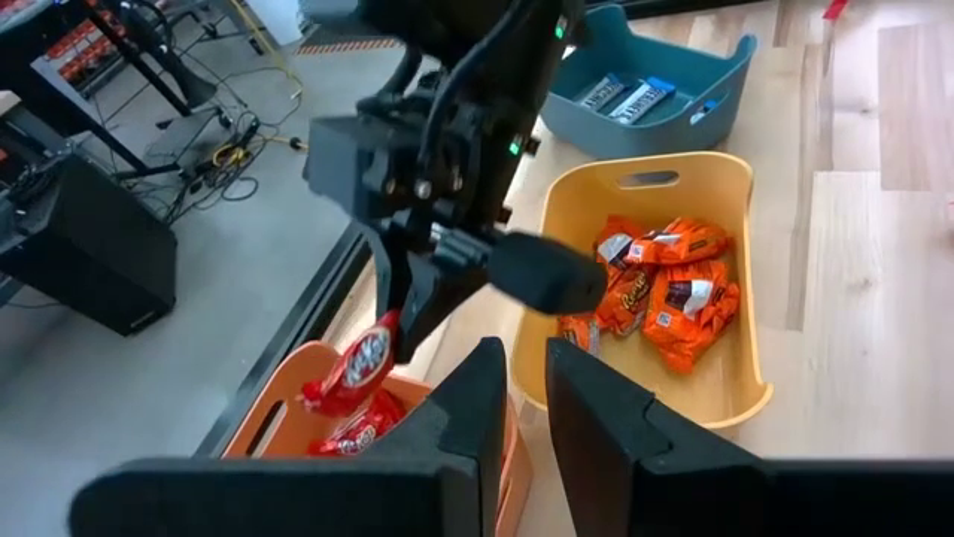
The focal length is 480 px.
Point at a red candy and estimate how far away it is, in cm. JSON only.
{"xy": [336, 394], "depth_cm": 25.9}
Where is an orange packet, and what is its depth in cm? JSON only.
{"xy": [693, 297], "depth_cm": 32.1}
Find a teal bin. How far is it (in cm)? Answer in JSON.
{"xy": [683, 126], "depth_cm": 39.3}
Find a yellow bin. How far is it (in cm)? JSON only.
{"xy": [653, 188], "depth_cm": 37.7}
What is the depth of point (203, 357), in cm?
184.9
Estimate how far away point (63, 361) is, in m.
2.173
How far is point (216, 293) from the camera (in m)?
2.071
